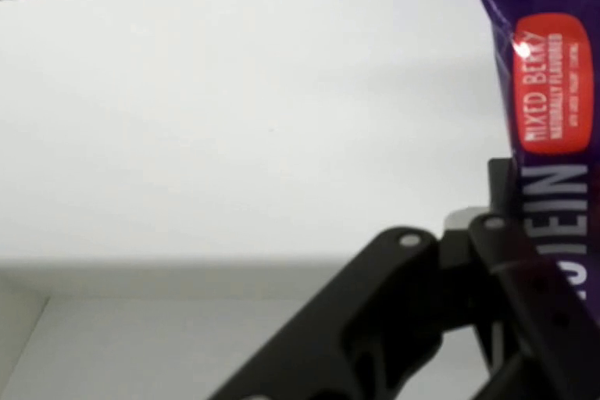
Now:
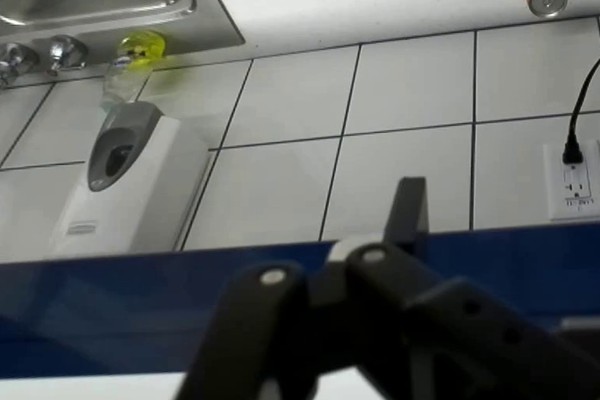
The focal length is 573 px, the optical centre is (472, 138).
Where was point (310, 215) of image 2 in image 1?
hidden
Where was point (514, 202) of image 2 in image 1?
hidden
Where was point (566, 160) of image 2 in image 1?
out of view
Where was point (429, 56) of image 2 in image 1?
out of view
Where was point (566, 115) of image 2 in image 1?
out of view
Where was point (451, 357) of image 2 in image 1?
on the gripper
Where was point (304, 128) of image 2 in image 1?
out of view
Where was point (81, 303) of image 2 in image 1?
out of view
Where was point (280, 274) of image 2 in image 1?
on the gripper
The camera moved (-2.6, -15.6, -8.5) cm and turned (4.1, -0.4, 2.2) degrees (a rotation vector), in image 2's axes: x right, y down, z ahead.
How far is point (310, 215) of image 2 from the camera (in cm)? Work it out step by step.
Match in image 1: hidden, so can't triangulate
Depth by eye ≈ 75.0 cm
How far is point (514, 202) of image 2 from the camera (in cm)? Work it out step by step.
Match in image 1: hidden, so can't triangulate
Depth by eye ≈ 71.0 cm
